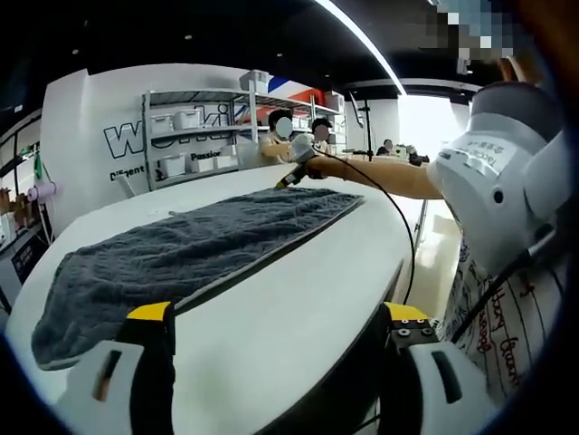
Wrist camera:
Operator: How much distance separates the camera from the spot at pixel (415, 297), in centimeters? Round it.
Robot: 116 centimeters.
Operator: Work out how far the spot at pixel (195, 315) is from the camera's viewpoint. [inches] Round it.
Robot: 6 inches.
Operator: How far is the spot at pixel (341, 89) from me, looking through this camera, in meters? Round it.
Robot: 4.53 meters.
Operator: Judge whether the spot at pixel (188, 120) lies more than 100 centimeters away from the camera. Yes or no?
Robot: Yes.
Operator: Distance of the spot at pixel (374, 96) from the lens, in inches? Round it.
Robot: 186 inches.
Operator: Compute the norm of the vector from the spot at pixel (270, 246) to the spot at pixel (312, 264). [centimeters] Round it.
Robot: 7 centimeters.
